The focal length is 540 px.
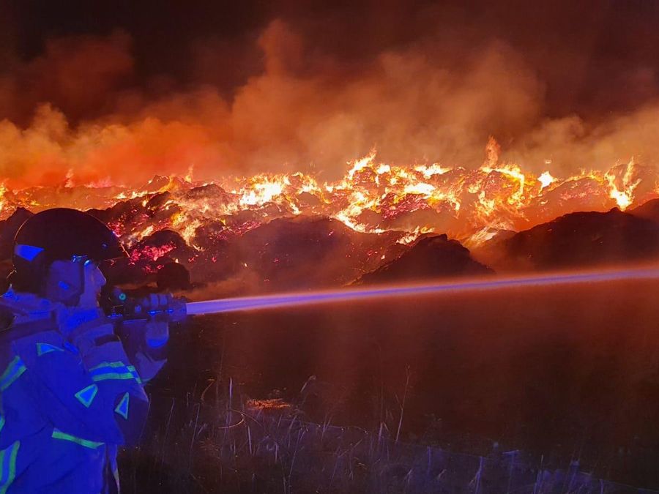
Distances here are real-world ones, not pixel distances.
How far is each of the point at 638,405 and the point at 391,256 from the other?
617cm

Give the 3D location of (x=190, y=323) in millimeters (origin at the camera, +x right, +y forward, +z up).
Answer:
(-2740, 10453, -1504)

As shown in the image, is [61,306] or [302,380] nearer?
[61,306]

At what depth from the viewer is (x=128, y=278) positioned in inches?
530

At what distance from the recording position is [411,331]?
9.79 metres

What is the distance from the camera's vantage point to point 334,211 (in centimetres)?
1583

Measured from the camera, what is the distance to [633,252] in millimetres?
9972

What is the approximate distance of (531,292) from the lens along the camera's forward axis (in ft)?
33.1

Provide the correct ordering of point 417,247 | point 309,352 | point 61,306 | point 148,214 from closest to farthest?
1. point 61,306
2. point 309,352
3. point 417,247
4. point 148,214

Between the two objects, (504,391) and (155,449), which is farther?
(504,391)

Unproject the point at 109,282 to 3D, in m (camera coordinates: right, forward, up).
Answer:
(-5.39, 12.84, -0.86)

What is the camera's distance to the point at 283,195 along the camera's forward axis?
16.5m

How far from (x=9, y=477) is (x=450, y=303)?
28.6ft

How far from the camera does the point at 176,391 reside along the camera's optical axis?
7878 millimetres

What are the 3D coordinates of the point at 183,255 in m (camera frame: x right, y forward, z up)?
(-4.04, 14.62, -0.24)

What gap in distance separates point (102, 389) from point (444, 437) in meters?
6.72

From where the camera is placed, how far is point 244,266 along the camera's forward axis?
554 inches

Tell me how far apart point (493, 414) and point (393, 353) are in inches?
76.3

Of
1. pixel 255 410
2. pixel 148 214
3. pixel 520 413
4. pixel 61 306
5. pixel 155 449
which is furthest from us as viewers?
pixel 148 214

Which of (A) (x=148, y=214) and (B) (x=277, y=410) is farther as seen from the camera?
(A) (x=148, y=214)

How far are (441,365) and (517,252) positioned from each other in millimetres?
3708

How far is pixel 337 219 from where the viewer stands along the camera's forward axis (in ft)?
49.2

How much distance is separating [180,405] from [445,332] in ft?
15.9
